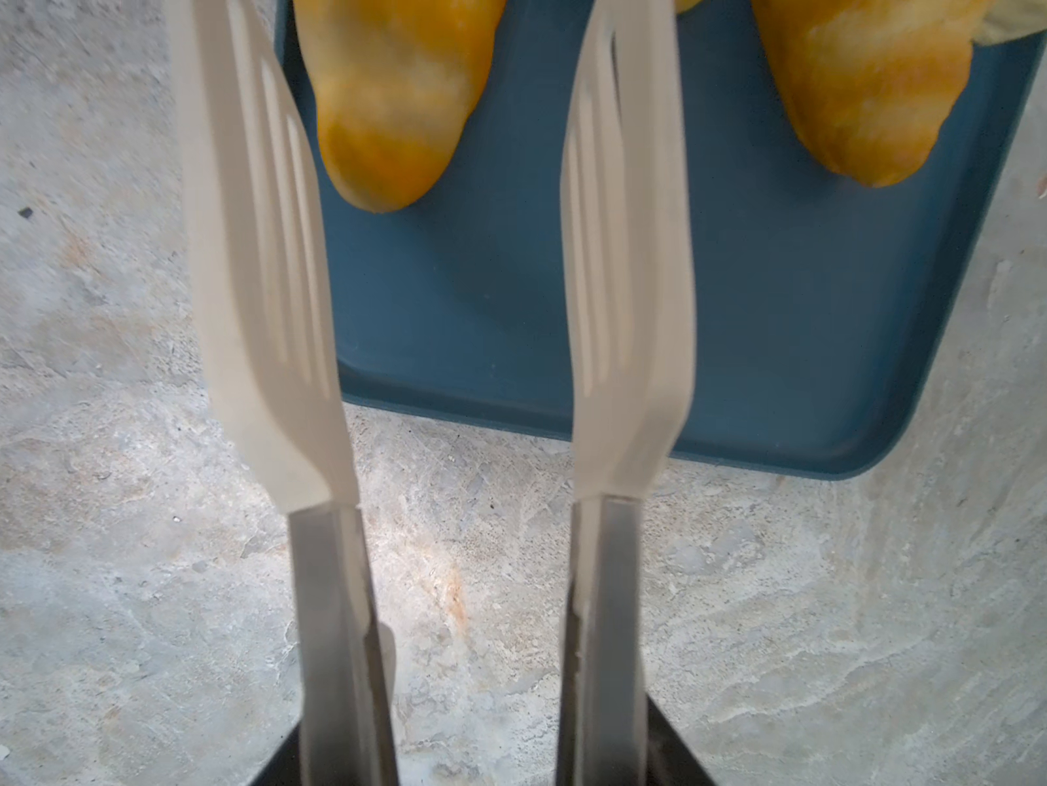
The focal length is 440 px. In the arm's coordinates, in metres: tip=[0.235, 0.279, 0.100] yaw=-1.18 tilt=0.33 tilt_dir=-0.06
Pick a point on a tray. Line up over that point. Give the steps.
Tray: at (830, 263)
Spot straight below the gripper: (436, 517)
Gap right in the picture ≈ 0.163 m
Gap up in the picture ≈ 0.095 m
Picture right, in the arm's axes = (cos(yaw), sin(yaw)) = (cos(-1.18), sin(-1.18)) = (0.381, -0.925)
Picture up, in the arm's axes = (-sin(yaw), cos(yaw)) = (0.925, 0.381)
Move = gap right · picture right + gap up · picture up = 0.163 · (0.381, -0.925) + 0.095 · (0.925, 0.381) = (0.150, -0.115) m
Target = tip + move = (0.235, 0.279) + (0.150, -0.115) = (0.385, 0.164) m
Length of the move = √(0.150² + (-0.115)²) = 0.189 m
Lined up before the move (within 0.02 m)? 0.189 ≥ 0.02, so no
